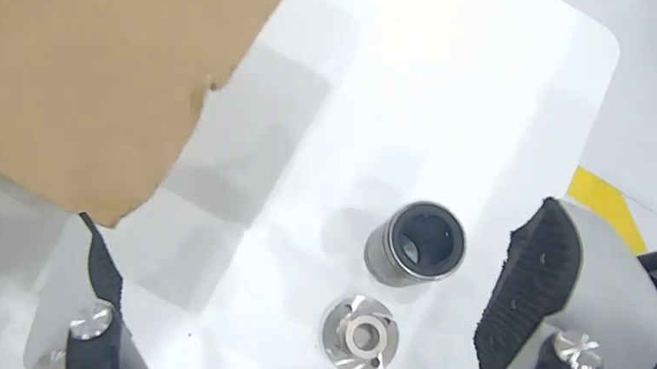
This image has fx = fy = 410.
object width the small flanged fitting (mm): 58
